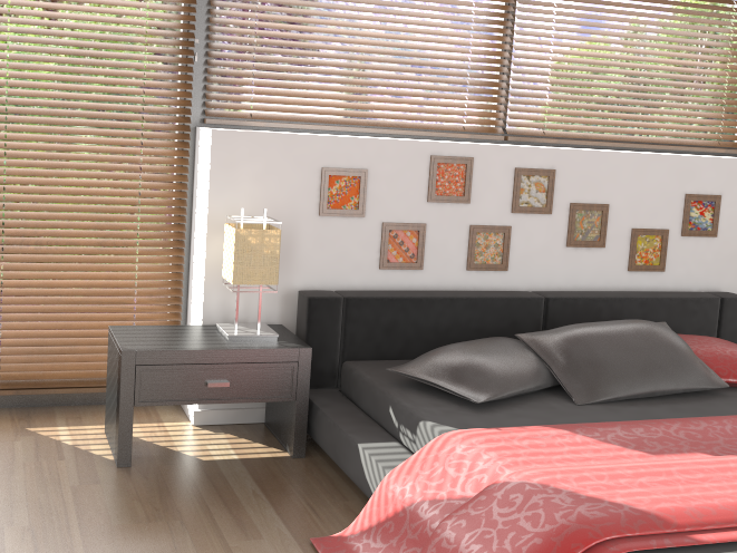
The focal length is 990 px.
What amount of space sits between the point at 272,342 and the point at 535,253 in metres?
1.39

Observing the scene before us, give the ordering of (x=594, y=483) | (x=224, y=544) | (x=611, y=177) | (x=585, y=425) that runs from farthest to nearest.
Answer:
(x=611, y=177)
(x=585, y=425)
(x=224, y=544)
(x=594, y=483)

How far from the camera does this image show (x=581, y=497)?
8.45ft

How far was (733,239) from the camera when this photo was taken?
4.85 metres

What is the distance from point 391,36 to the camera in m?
4.34

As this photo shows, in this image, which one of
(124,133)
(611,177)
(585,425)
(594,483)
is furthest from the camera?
(611,177)

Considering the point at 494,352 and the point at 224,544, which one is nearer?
the point at 224,544

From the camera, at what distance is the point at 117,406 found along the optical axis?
3.50 m

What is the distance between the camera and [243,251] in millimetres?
3668

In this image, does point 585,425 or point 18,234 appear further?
point 18,234

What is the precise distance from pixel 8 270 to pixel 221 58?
49.0 inches

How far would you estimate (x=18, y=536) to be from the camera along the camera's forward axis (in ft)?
9.47

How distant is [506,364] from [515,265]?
34.4 inches

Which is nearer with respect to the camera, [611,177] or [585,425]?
[585,425]

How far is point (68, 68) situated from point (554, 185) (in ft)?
7.07

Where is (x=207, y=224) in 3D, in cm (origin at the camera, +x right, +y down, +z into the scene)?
(-64, -21, 391)

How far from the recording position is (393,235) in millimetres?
4202

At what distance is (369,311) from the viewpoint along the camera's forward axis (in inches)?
158

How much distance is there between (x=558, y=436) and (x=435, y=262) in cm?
133

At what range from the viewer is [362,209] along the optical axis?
13.5ft

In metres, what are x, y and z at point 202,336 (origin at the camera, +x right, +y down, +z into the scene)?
(-0.63, 0.23, 3.73)

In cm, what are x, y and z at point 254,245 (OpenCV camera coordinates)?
(-43, -11, 368)

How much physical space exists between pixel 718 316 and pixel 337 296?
73.9 inches
